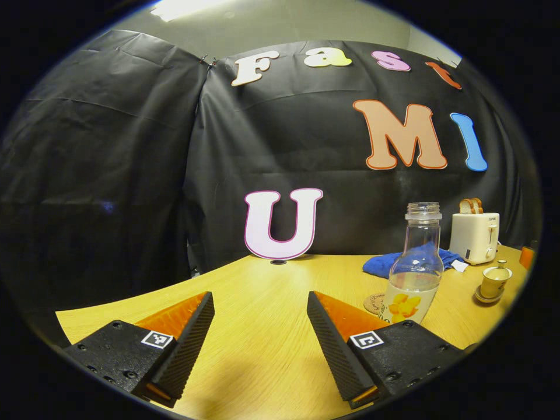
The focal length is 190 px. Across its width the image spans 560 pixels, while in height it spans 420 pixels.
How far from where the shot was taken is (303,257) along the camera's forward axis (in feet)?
2.36

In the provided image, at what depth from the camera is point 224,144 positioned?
797 millimetres

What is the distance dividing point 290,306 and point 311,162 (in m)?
0.60

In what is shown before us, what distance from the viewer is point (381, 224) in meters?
0.66

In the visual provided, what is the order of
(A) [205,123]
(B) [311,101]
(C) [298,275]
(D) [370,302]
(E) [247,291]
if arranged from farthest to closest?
(A) [205,123]
(B) [311,101]
(C) [298,275]
(E) [247,291]
(D) [370,302]

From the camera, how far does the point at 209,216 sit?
2.491 ft

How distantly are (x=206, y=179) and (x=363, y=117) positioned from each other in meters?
0.73

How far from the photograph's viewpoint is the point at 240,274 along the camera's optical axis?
50.7 centimetres

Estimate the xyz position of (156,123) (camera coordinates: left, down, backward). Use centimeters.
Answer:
(52.8, -43.9, -60.5)

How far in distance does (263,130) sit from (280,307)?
772mm

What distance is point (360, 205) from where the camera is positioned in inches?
26.77

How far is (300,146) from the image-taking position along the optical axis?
73.2cm

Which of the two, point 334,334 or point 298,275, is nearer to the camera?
point 334,334

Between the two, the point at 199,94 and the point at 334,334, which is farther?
the point at 199,94

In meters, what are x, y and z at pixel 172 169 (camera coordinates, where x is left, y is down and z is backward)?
(0.468, -0.208, -0.712)

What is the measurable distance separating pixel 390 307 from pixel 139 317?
1.228 feet

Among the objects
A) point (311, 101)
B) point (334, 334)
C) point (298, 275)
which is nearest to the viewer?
point (334, 334)

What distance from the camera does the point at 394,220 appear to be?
0.64m

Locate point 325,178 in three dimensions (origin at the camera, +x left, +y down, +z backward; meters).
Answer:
(-0.182, -0.140, -0.716)

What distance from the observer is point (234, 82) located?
0.80 metres

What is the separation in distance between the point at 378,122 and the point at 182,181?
0.88 meters

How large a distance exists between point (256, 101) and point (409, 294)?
0.96 m

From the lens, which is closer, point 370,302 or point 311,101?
point 370,302
